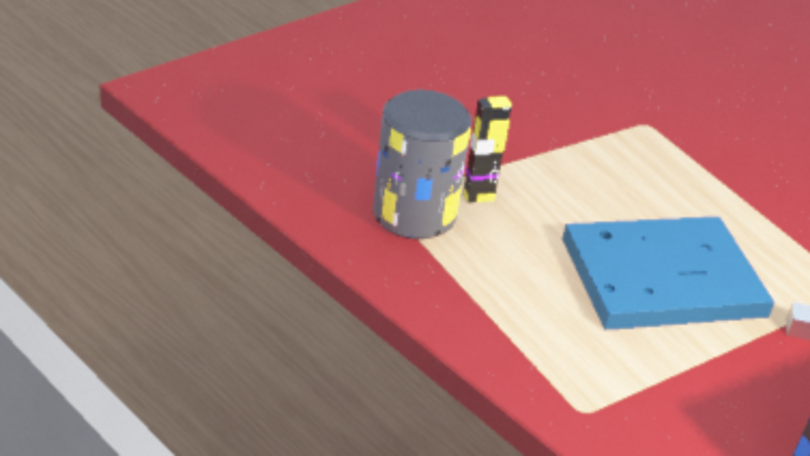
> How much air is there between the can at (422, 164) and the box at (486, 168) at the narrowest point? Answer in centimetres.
1.7 centimeters
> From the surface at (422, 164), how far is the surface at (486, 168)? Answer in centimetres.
10.0 centimeters
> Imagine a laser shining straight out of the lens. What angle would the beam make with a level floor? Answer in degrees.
38 deg
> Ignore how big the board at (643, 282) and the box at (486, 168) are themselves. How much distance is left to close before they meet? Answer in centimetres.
7.6 centimeters
